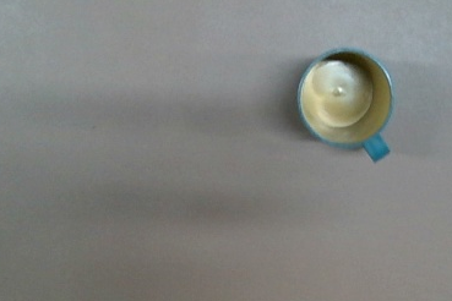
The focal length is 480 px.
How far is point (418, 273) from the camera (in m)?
0.538
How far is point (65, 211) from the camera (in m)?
0.529
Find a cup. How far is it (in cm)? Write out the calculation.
Position in the image: (346, 96)
Endpoints: (341, 147), (349, 48)
Apparent size = √((349 − 341)² + (147 − 48)²) = 99 px
True size ≈ 9.4 cm
Distance from the camera = focal length × true size / apparent size = 480 × 9.4 / 99 = 45.6 cm
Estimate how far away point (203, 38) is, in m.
0.477
